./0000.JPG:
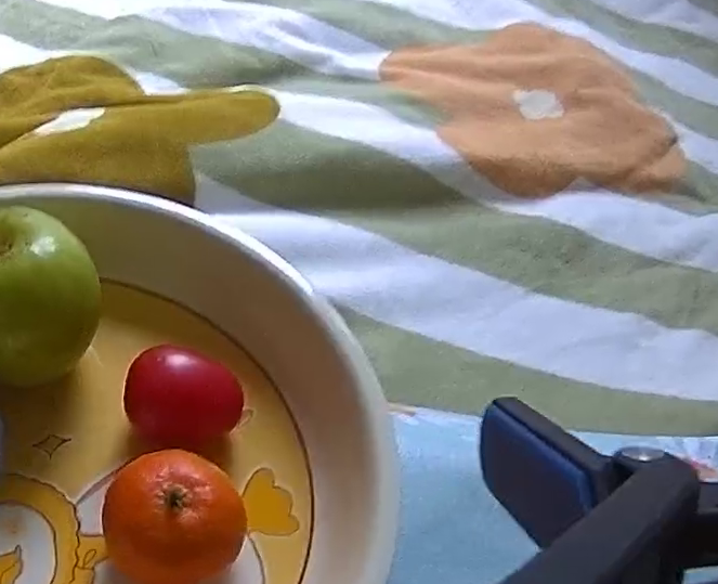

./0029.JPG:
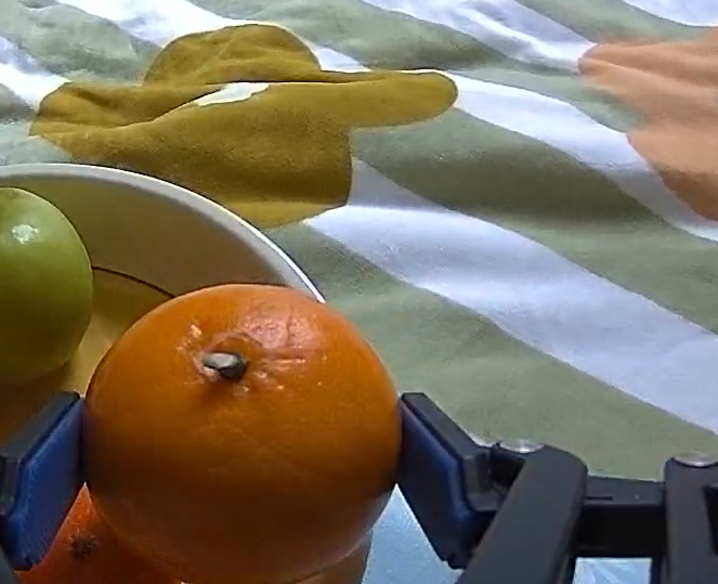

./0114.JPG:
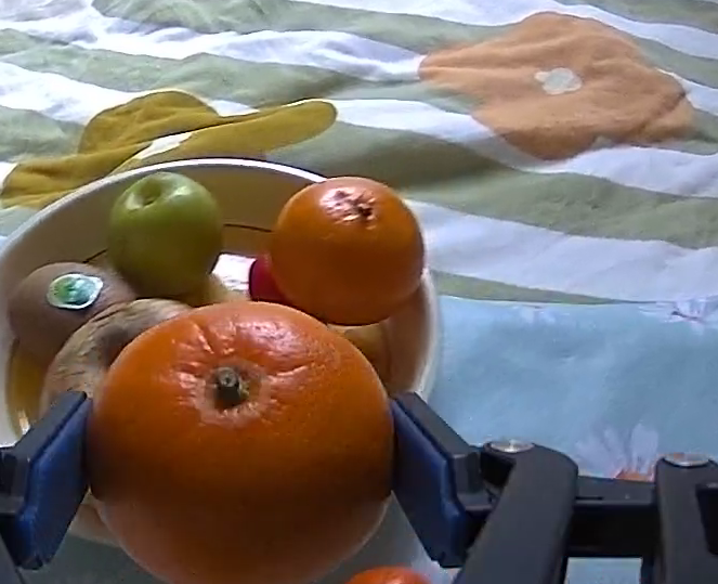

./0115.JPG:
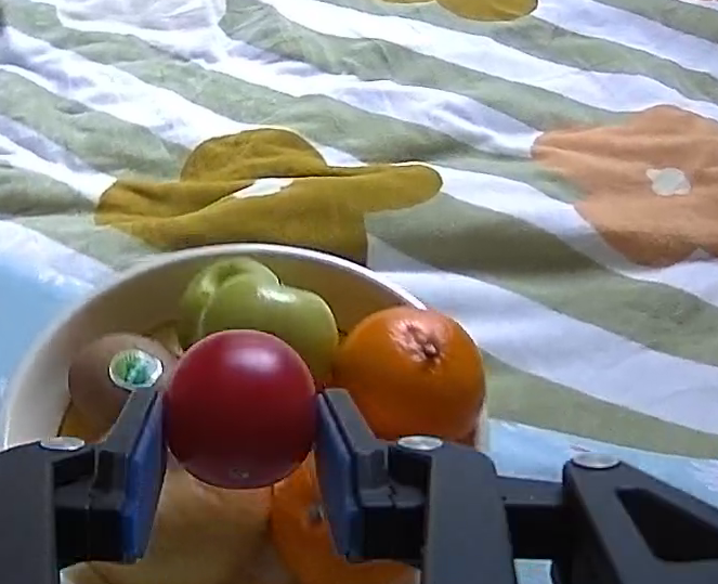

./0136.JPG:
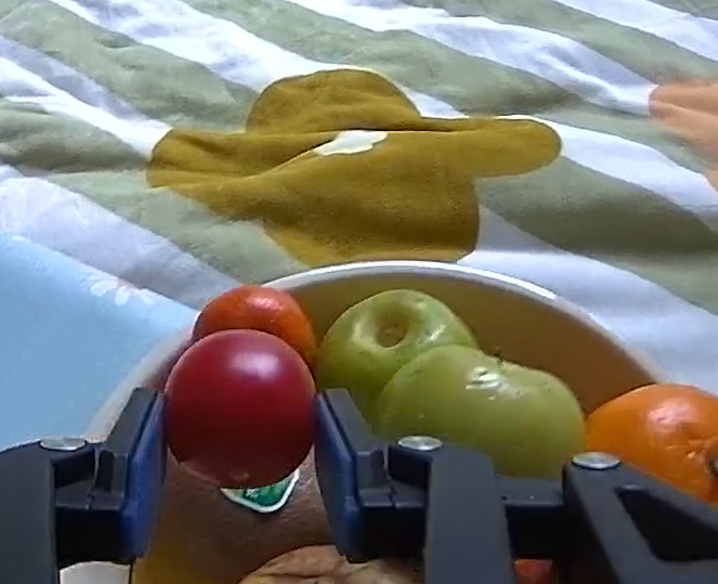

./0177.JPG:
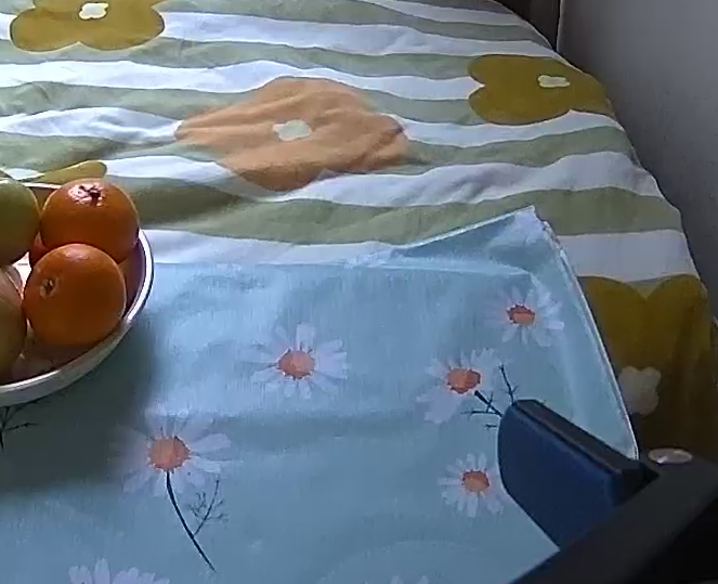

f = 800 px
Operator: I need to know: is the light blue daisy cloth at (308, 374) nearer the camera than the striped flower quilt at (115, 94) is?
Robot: Yes
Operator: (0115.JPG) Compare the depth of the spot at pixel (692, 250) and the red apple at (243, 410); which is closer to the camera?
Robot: The red apple at (243, 410)
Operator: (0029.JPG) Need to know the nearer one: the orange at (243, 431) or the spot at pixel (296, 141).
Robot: The orange at (243, 431)
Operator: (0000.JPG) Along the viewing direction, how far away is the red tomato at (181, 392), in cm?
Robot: Approximately 22.7 cm
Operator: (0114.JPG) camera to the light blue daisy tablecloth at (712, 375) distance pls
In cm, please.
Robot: Approximately 34.3 cm
